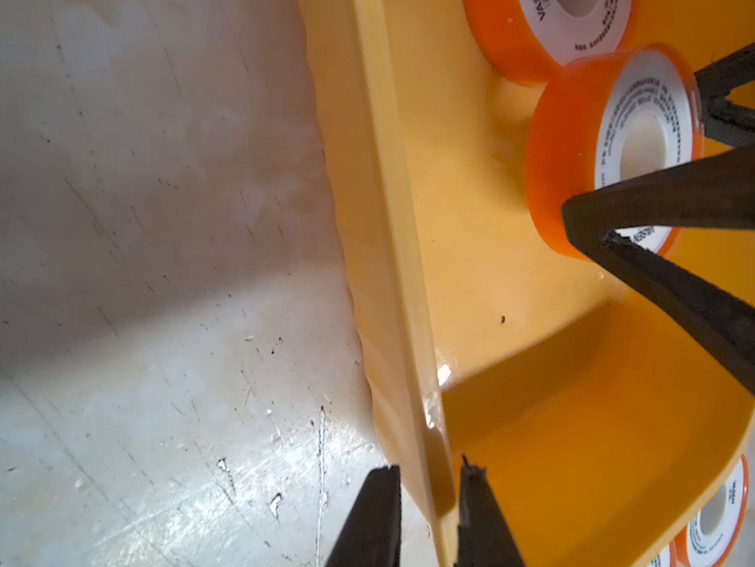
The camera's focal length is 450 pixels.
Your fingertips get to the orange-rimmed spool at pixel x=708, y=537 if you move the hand 16.6 cm right, 17.0 cm down and 9.7 cm forward.
